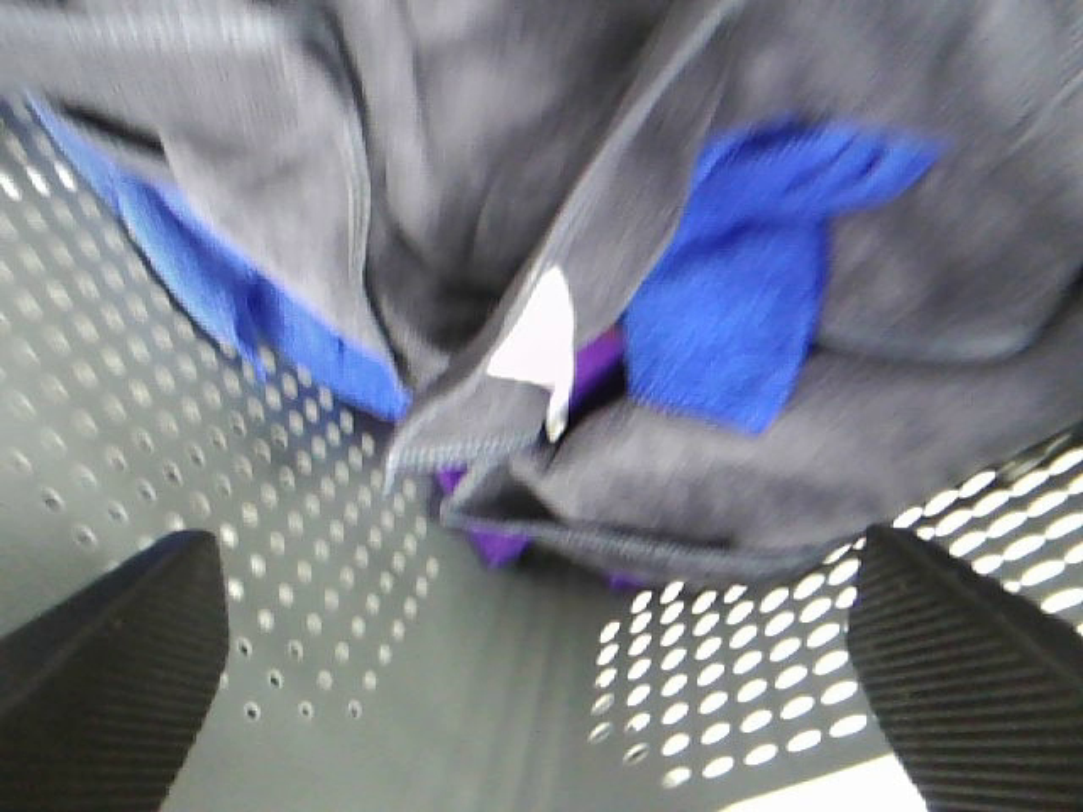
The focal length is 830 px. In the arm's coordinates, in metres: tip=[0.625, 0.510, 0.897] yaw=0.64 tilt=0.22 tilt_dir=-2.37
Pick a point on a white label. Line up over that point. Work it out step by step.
White label: at (538, 330)
Where the gripper would land: (620, 342)
Offset right in the image ≈ -0.012 m
Offset up in the image ≈ 0.019 m
Image right, in the arm's axes = (cos(yaw), sin(yaw)) = (cos(0.64), sin(0.64)) = (0.802, 0.597)
Image up, in the arm's axes = (-sin(yaw), cos(yaw)) = (-0.597, 0.802)
Move = offset right × image right + offset up × image up = -0.012 × (0.802, 0.597) + 0.019 × (-0.597, 0.802) = (-0.021, 0.008) m
New position = tip + move = (0.625, 0.510) + (-0.021, 0.008) = (0.604, 0.518) m
Distance to move = √((-0.021)² + 0.008²) = 0.022 m
Already lined up (within 0.02 m)? 0.022 ≥ 0.02, so no
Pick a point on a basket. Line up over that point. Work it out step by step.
Basket: at (136, 388)
Where the gripper would land: (620, 342)
Offset right in the image ≈ -0.114 m
Offset up in the image ≈ -0.010 m
Image right, in the arm's axes = (cos(yaw), sin(yaw)) = (cos(0.64), sin(0.64)) = (0.802, 0.597)
Image up, in the arm's axes = (-sin(yaw), cos(yaw)) = (-0.597, 0.802)
Move = offset right × image right + offset up × image up = -0.114 × (0.802, 0.597) + (-0.010) × (-0.597, 0.802) = (-0.085, -0.076) m
New position = tip + move = (0.625, 0.510) + (-0.085, -0.076) = (0.540, 0.434) m
Distance to move = √((-0.085)² + (-0.076)²) = 0.114 m
Already lined up (within 0.02 m)? 0.114 ≥ 0.02, so no
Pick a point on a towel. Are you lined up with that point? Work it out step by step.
Towel: at (489, 134)
Where the gripper would land: (620, 342)
Offset right in the image ≈ -0.033 m
Offset up in the image ≈ 0.051 m
Image right, in the arm's axes = (cos(yaw), sin(yaw)) = (cos(0.64), sin(0.64)) = (0.802, 0.597)
Image up, in the arm's axes = (-sin(yaw), cos(yaw)) = (-0.597, 0.802)
Move = offset right × image right + offset up × image up = -0.033 × (0.802, 0.597) + 0.051 × (-0.597, 0.802) = (-0.057, 0.021) m
New position = tip + move = (0.625, 0.510) + (-0.057, 0.021) = (0.568, 0.531) m
Distance to move = √((-0.057)² + 0.021²) = 0.061 m
Lined up (within 0.02 m)? 0.061 ≥ 0.02, so no
